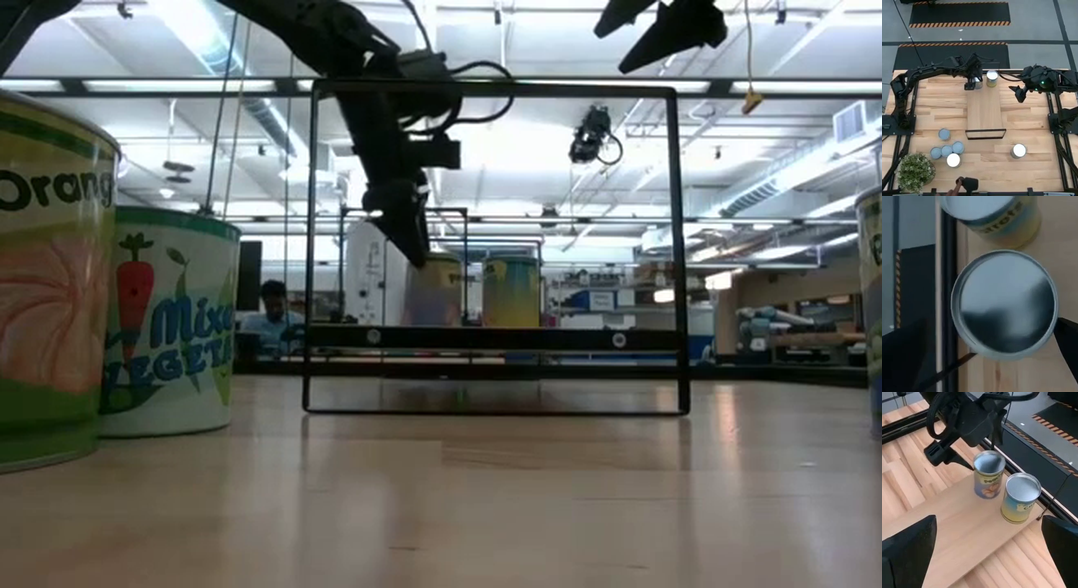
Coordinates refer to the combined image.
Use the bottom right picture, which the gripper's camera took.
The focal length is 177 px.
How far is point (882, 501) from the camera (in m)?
0.495
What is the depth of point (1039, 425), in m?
2.067
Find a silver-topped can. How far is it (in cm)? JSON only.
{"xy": [988, 473], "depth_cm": 36.3}
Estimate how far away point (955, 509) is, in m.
0.425
